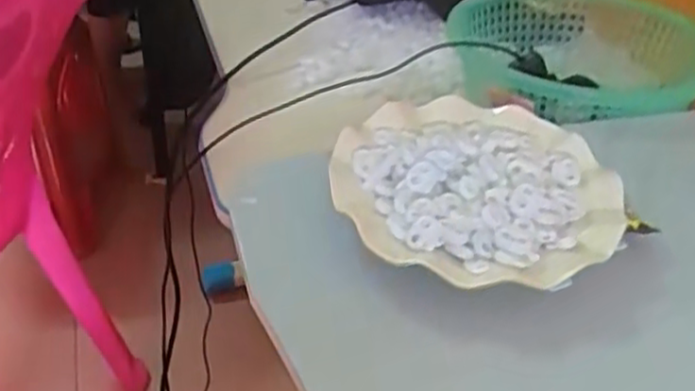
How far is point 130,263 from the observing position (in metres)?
1.424

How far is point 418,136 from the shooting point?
493 mm

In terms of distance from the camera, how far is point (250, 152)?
26.55 inches

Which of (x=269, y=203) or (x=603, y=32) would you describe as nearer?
(x=269, y=203)

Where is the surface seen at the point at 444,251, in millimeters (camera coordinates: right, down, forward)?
(55, 32, 426)

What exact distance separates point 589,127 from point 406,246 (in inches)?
8.91

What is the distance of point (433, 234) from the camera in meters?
0.422

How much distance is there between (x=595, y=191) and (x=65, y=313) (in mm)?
997

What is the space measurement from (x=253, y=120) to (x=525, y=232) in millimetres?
272

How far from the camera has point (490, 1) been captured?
0.691 meters

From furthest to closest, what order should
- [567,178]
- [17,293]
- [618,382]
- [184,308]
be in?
[17,293] → [184,308] → [567,178] → [618,382]

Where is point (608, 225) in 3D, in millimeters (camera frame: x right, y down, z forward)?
(157, 18, 447)

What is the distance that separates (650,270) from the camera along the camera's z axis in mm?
439

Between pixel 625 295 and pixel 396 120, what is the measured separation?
185 millimetres

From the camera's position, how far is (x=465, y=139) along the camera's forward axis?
1.598 ft

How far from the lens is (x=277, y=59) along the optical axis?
30.35 inches

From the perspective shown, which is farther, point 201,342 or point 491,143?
point 201,342

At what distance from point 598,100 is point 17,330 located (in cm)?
103.0

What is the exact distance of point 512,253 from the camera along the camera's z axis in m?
0.421

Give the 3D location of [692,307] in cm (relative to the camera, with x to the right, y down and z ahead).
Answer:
(19.6, 6.3, 42.2)

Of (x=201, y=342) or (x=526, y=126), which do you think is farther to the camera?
(x=201, y=342)

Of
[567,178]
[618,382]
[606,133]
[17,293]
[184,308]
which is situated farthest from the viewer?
[17,293]

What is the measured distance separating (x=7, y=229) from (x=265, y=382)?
424 millimetres
